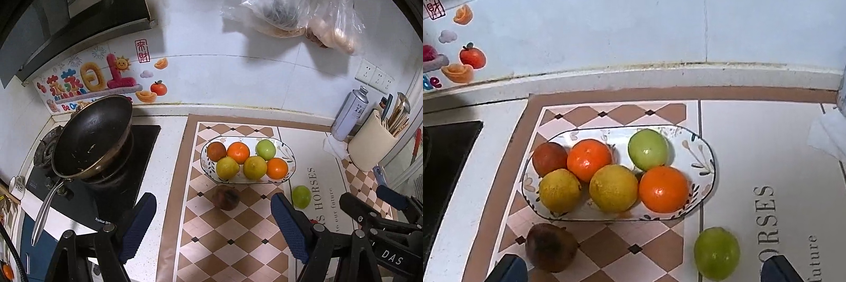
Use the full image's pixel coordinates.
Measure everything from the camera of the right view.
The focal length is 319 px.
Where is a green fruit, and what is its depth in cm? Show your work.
Position in the image: (717, 252)
Edges: (694, 258), (740, 250)
Span in the image = √((740 - 694)² + (258 - 250)²) = 47 px
Real span ≈ 5.3 cm
Distance = focal length × real span / span in the image = 319 × 5.3 / 47 = 36.0 cm
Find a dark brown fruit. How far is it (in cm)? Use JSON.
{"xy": [551, 246], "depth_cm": 35.2}
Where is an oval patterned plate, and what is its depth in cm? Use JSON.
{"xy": [705, 156], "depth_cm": 43.9}
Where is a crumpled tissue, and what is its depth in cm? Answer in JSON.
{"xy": [842, 135], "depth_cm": 44.1}
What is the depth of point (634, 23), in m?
0.470
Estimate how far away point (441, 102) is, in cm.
62.3
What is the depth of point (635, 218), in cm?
39.9
